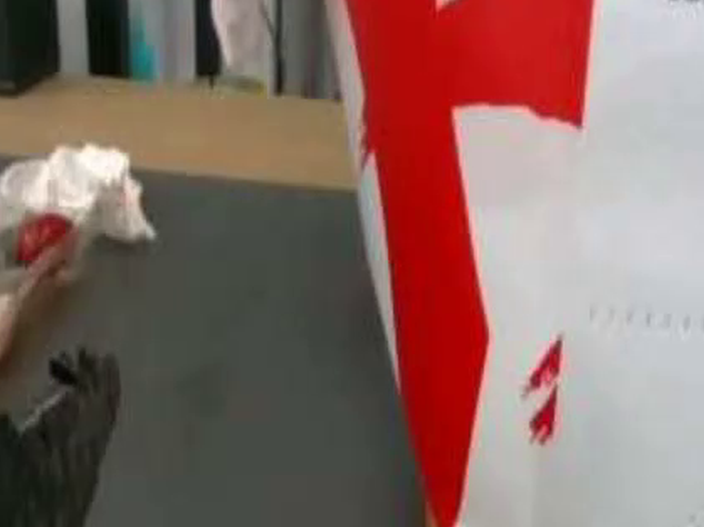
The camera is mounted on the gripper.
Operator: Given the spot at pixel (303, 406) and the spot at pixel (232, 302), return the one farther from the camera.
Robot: the spot at pixel (232, 302)
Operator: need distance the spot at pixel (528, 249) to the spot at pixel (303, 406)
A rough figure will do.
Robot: 179 mm
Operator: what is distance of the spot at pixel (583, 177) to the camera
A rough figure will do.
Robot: 210 mm
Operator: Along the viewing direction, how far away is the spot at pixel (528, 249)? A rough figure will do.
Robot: 219 mm
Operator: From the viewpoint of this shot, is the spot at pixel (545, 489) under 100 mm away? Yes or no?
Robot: no
